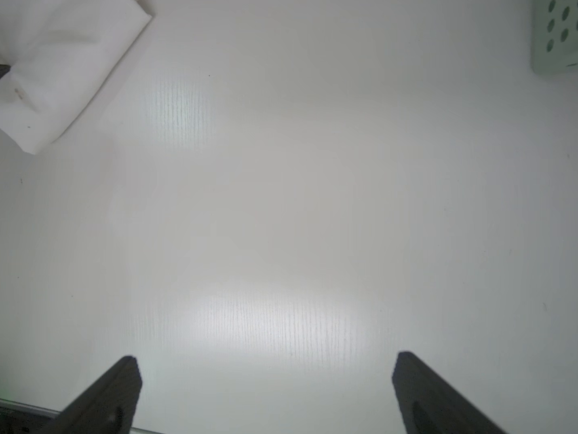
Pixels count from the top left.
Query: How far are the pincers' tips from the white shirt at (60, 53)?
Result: 17.7in.
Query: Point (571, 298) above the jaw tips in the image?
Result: Yes.
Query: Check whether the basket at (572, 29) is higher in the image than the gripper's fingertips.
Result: Yes.
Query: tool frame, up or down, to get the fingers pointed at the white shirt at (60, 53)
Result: Up.
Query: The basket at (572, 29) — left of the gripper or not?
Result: No.
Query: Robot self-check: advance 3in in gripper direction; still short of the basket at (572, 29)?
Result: Yes.
